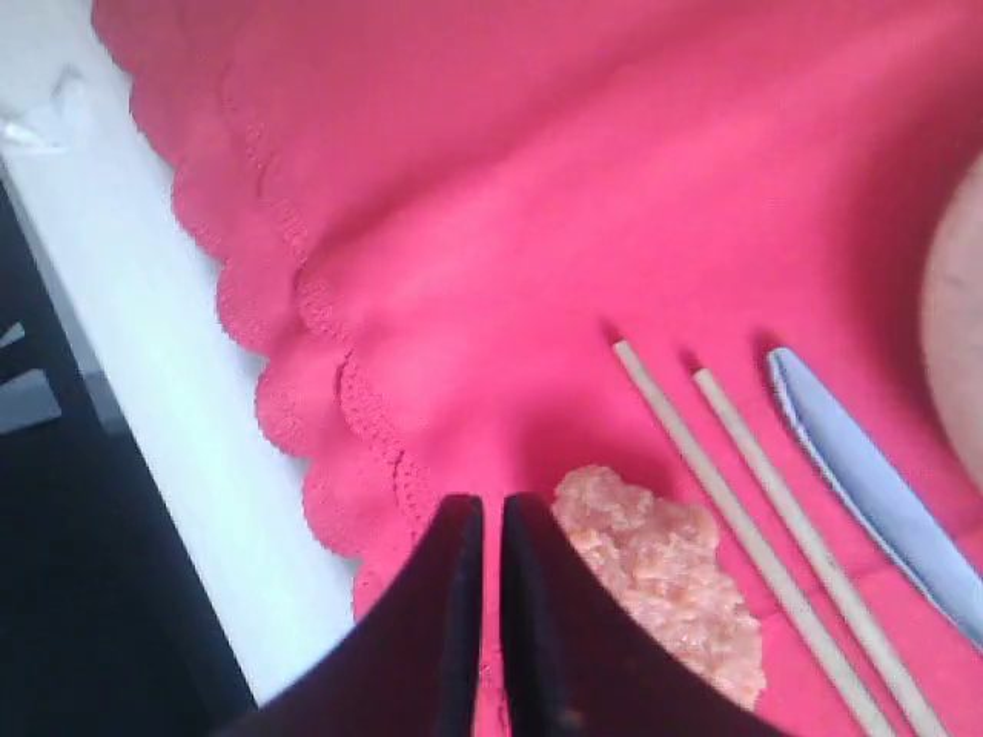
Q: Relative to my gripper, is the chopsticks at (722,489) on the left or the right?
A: right
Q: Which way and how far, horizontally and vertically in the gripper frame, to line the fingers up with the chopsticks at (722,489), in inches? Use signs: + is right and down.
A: (2.7, 1.7)
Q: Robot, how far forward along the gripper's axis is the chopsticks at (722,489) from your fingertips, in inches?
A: 3.4
